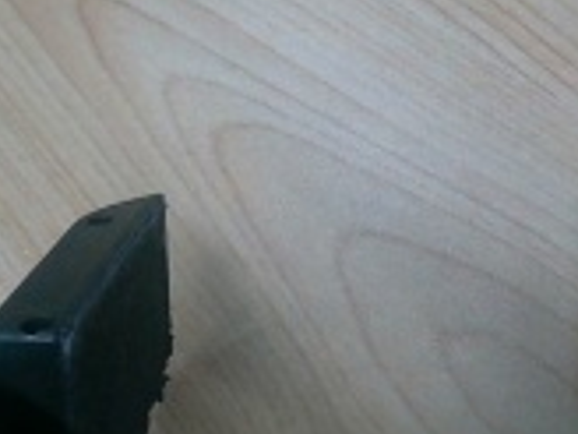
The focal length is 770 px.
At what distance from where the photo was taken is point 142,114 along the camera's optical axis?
13.7 centimetres

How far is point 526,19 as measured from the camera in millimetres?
139

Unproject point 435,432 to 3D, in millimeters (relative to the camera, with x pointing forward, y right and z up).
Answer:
(104, 20, -29)

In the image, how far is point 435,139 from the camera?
0.128 m

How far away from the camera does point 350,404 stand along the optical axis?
107 mm

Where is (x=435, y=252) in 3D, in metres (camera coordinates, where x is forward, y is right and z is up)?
(0.117, 0.023, -0.005)

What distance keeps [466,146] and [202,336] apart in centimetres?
5.3

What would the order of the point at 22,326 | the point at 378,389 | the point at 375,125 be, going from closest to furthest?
the point at 22,326
the point at 378,389
the point at 375,125

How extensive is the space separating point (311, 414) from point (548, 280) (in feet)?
0.132

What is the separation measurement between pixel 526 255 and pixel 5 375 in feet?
0.256

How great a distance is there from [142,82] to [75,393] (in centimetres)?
8.4

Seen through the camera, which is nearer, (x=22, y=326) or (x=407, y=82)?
(x=22, y=326)

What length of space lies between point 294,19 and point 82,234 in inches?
2.96

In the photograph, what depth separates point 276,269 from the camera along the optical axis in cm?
11.8

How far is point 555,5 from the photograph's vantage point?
0.459ft

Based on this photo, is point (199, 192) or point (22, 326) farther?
point (199, 192)

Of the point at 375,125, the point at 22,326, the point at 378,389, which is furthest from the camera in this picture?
the point at 375,125

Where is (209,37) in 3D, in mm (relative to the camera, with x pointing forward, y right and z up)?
(144, -15, 34)

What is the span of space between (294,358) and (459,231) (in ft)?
0.106

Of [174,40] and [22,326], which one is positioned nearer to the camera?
[22,326]

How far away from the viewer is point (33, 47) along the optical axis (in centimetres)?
14.8

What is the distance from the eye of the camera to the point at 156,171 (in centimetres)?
13.0

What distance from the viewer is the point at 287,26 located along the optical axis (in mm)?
144
